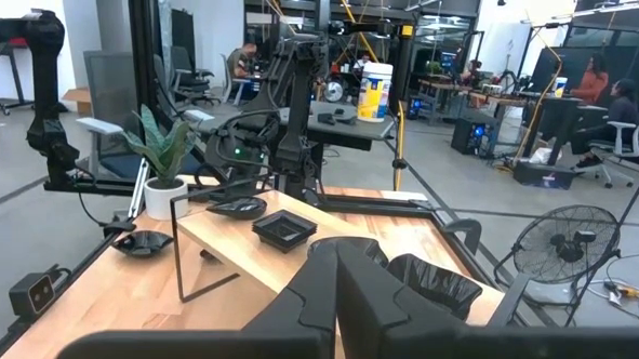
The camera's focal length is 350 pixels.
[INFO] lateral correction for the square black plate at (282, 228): left
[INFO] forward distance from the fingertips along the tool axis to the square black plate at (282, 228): 12.7 inches
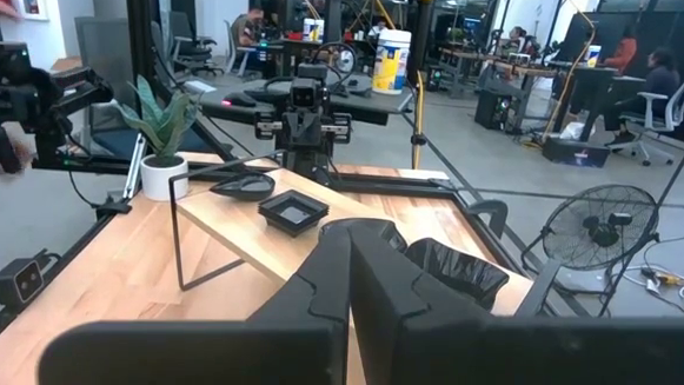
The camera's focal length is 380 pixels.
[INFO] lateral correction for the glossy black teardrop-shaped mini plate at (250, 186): left
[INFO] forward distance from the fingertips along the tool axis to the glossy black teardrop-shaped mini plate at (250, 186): 14.8 inches
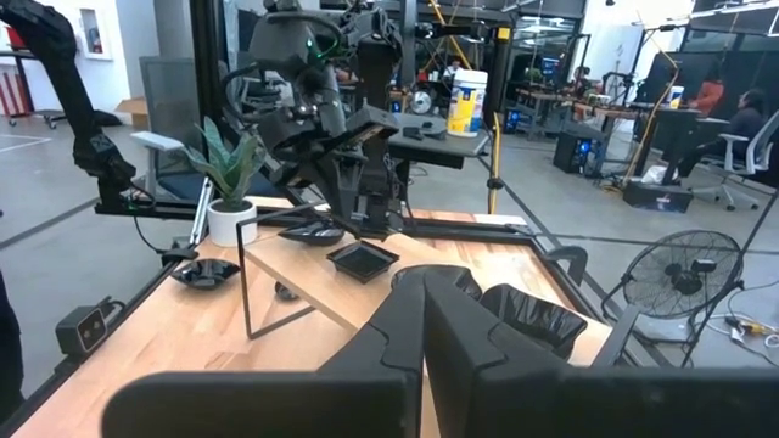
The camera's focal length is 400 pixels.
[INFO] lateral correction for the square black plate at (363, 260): left
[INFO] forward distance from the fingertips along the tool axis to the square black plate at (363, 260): 12.4 inches
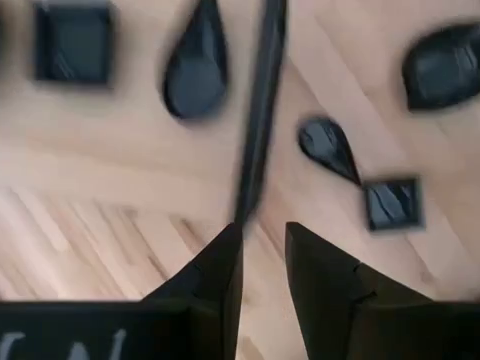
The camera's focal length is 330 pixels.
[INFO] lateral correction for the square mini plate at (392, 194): right
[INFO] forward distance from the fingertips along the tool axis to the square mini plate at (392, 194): 9.5 inches
